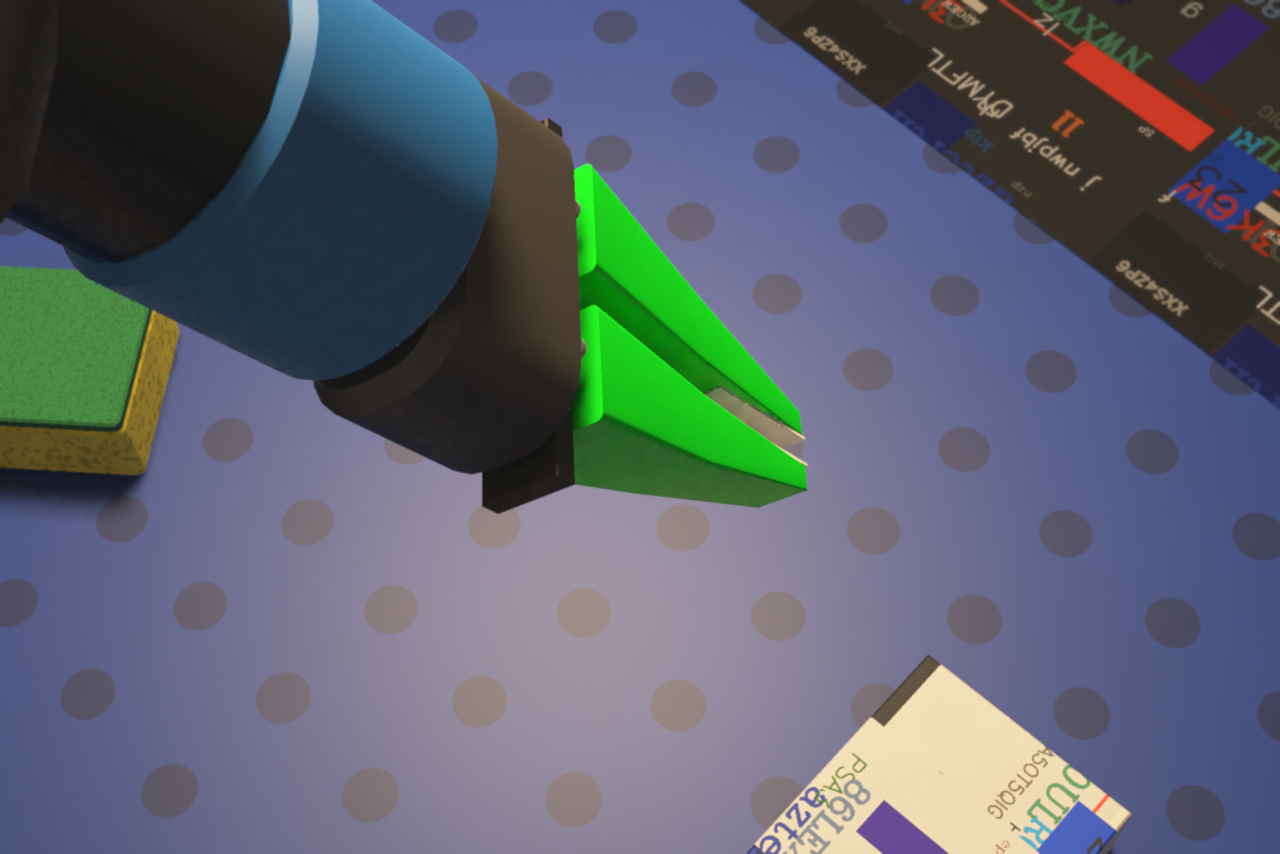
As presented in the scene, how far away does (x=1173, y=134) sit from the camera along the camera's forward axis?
169.1cm

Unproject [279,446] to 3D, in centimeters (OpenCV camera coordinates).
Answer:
(-14.5, 0.8, 75.8)

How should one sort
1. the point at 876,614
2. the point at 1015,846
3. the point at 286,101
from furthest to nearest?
the point at 876,614 → the point at 1015,846 → the point at 286,101

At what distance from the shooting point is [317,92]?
31.5 cm

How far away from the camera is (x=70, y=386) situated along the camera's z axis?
727 mm

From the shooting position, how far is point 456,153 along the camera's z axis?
0.340m

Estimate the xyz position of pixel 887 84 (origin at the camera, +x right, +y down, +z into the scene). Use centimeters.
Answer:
(22.7, -31.4, 173.1)

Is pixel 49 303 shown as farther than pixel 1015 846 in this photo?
Yes

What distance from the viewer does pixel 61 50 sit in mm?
286

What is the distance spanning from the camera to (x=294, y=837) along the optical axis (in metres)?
0.675

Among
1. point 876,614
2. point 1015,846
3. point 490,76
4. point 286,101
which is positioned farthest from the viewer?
point 490,76

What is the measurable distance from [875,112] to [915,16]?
3.219 ft

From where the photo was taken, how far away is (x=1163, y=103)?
1.709 meters

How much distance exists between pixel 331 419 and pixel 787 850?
0.263m

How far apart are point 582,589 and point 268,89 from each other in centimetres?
42.8

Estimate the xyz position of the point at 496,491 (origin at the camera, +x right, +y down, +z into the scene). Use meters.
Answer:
(-0.029, 0.013, 0.385)

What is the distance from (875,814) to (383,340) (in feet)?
1.137

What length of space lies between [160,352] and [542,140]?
410mm

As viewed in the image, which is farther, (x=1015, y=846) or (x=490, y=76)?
(x=490, y=76)

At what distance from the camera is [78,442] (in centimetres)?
73.1

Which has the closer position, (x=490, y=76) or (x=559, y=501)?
(x=559, y=501)

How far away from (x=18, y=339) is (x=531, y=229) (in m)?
0.424

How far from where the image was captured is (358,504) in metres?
0.743
